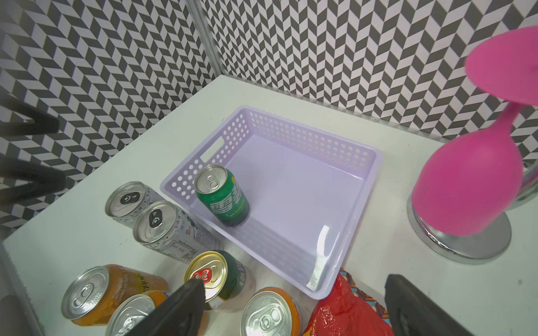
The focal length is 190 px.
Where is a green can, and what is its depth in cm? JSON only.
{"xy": [219, 193], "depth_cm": 29.4}
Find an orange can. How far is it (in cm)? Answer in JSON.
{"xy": [99, 289], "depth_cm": 22.5}
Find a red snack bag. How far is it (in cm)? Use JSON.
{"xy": [342, 315], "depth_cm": 24.5}
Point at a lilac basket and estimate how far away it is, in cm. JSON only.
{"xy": [305, 173], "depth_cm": 41.5}
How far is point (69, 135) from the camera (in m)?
0.500
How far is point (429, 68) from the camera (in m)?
0.371
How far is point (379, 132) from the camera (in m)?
0.470
